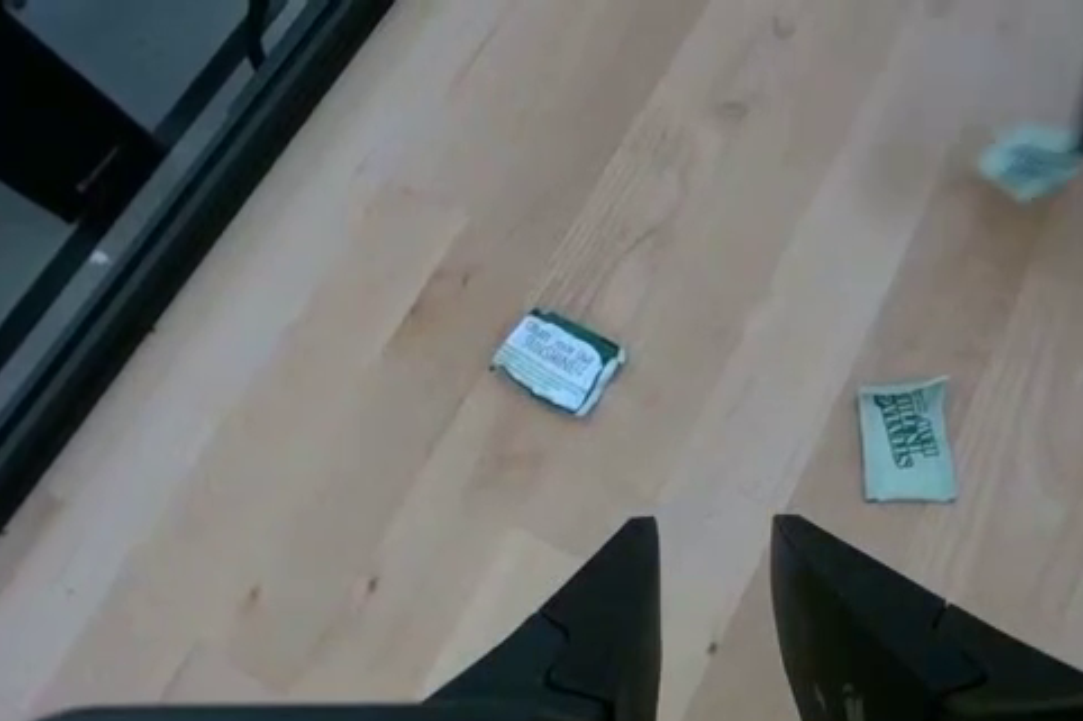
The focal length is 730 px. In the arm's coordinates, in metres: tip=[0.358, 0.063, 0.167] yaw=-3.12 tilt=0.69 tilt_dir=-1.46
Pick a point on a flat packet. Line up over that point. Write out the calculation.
Flat packet: pixel (908, 439)
Where the gripper would land: (706, 619)
Gap right in the image ≈ 0.082 m
Gap up in the image ≈ 0.068 m
Image right, in the arm's axes = (cos(yaw), sin(yaw)) = (cos(-3.12), sin(-3.12)) = (-1.000, -0.022)
Image up, in the arm's axes = (-sin(yaw), cos(yaw)) = (0.022, -1.000)
Move = gap right · image right + gap up · image up = 0.082 · (-1.000, -0.022) + 0.068 · (0.022, -1.000) = (-0.081, -0.070) m
Target = tip + move = (0.358, 0.063) + (-0.081, -0.070) = (0.277, -0.007) m
Distance to move = √((-0.081)² + (-0.070)²) = 0.107 m
Lined up before the move (within 0.02 m)? 0.107 ≥ 0.02, so no
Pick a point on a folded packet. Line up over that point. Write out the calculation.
Folded packet: pixel (562, 362)
Where the gripper would land: (706, 619)
Gap right in the image ≈ -0.059 m
Gap up in the image ≈ 0.107 m
Image right, in the arm's axes = (cos(yaw), sin(yaw)) = (cos(-3.12), sin(-3.12)) = (-1.000, -0.022)
Image up, in the arm's axes = (-sin(yaw), cos(yaw)) = (0.022, -1.000)
Move = gap right · image right + gap up · image up = -0.059 · (-1.000, -0.022) + 0.107 · (0.022, -1.000) = (0.061, -0.106) m
Target = tip + move = (0.358, 0.063) + (0.061, -0.106) = (0.419, -0.043) m
Distance to move = √(0.061² + (-0.106)²) = 0.122 m
Lined up before the move (within 0.02 m)? 0.122 ≥ 0.02, so no
